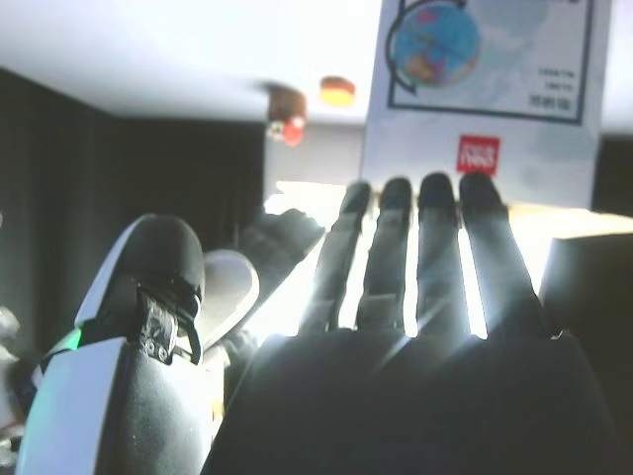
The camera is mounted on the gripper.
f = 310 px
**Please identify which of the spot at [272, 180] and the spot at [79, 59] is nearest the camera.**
spot at [79, 59]

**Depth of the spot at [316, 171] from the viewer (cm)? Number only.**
63.2

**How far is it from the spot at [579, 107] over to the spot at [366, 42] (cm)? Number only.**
21.3

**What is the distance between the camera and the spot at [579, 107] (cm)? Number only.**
18.5

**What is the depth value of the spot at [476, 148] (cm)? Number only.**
19.4

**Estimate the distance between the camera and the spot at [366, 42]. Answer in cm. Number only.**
31.4

